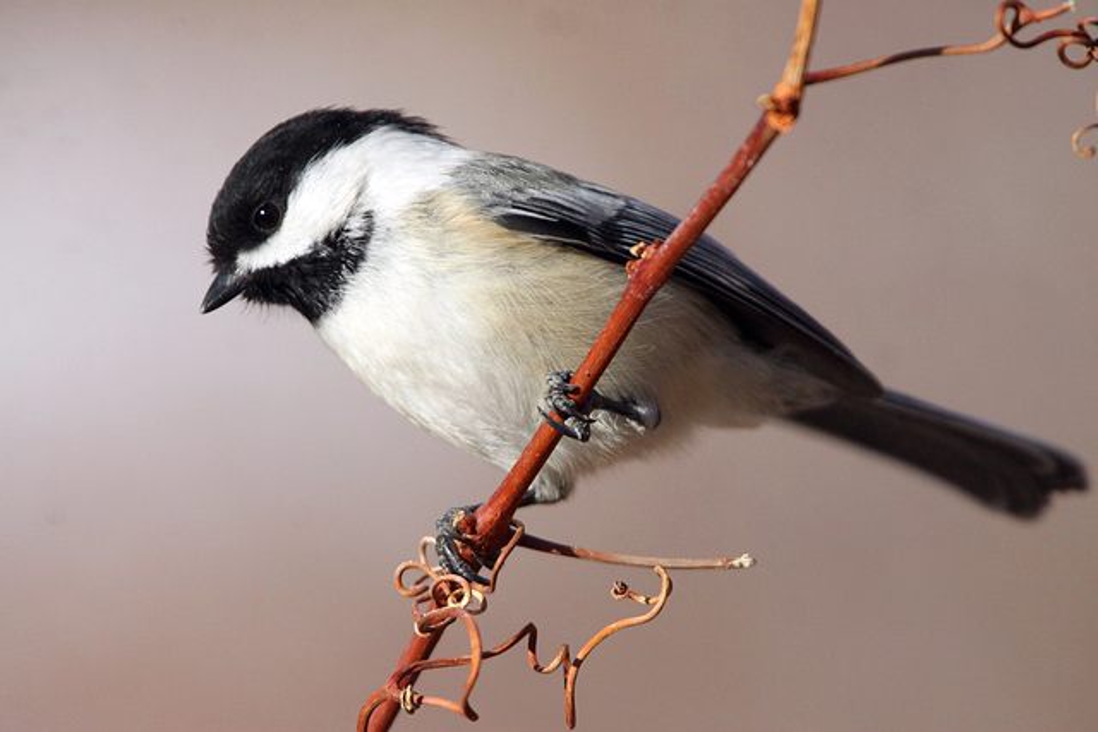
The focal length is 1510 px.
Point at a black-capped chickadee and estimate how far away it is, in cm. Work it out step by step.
Location: (539, 302)
Opposite edges: (217, 199), (1081, 487)
Span in the image = √((1081 − 217)² + (487 − 199)²) = 911 px
Real span ≈ 12.7 cm
Distance from the camera = focal length × real span / span in the image = 1510 × 12.7 / 911 = 21.1 cm
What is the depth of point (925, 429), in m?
0.256
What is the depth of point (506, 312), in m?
0.200
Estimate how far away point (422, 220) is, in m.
0.203
